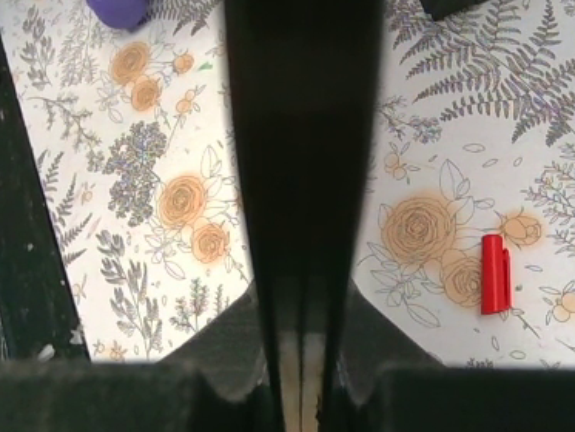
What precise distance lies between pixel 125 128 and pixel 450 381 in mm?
469

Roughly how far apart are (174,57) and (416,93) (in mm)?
205

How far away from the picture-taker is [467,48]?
1.196ft

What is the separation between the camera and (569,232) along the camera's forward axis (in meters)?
0.308

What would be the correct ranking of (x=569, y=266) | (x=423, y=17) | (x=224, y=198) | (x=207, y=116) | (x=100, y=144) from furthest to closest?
1. (x=100, y=144)
2. (x=207, y=116)
3. (x=224, y=198)
4. (x=423, y=17)
5. (x=569, y=266)

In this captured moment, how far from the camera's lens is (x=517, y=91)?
34.2cm

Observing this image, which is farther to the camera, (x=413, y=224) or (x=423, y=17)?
(x=423, y=17)

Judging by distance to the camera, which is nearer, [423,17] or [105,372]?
[105,372]

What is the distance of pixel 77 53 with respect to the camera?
0.532 metres

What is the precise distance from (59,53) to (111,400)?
569 mm

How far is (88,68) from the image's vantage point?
51.9 centimetres

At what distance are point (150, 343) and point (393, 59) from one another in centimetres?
24.4

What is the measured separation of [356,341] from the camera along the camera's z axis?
3.51 inches

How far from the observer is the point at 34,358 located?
0.447 m

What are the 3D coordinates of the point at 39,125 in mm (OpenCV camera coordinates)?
(-214, -78, 526)

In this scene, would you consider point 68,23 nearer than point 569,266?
No

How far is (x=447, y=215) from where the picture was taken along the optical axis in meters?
0.339

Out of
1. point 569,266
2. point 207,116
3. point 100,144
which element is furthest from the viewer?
point 100,144

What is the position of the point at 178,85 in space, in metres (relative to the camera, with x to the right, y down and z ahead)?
(-0.084, -0.100, 0.465)

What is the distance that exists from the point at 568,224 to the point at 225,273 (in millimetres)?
207

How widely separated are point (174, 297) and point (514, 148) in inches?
9.16

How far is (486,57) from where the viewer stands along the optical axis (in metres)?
0.357

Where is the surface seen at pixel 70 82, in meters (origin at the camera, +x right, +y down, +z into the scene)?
(-0.188, -0.116, 0.525)
